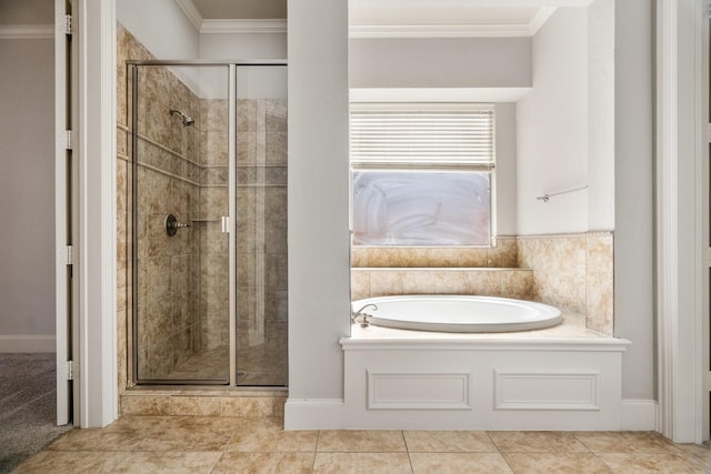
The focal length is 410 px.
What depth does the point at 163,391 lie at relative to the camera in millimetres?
2135

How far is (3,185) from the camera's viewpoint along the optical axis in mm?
2693

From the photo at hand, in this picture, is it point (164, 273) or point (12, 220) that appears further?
point (12, 220)

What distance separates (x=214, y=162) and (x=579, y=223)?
2225 mm

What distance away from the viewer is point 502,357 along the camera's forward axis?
6.32ft

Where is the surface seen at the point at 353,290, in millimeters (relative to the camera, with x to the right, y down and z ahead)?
(-13, 406, 3127)

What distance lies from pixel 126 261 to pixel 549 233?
8.81ft

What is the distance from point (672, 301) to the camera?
6.17 ft

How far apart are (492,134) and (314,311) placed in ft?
7.53

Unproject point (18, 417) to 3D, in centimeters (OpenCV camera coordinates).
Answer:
(-166, 89, 203)

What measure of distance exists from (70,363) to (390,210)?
7.77ft

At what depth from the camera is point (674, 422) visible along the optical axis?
1.86 meters

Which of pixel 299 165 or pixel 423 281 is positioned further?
pixel 423 281

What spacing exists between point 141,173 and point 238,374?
120cm

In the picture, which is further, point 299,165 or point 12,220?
point 12,220

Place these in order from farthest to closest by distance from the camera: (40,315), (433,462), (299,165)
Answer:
(40,315), (299,165), (433,462)

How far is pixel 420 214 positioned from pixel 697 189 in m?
1.88

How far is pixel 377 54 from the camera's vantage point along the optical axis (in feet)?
10.3

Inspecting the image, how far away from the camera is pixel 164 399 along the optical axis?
210cm

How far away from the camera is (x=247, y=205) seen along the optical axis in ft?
7.20

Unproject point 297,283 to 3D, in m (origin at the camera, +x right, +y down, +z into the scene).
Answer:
(-0.28, 0.22, 1.97)

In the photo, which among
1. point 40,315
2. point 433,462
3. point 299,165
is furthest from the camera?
point 40,315

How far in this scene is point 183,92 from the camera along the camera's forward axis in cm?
222
